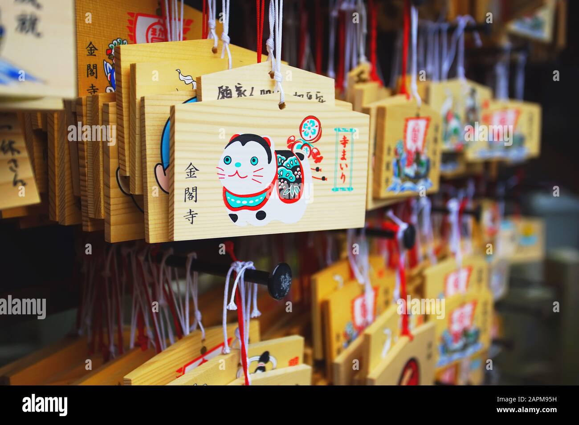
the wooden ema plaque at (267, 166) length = 5 inches
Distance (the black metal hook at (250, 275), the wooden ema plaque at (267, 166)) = 3 inches
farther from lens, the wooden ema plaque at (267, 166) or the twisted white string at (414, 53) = The twisted white string
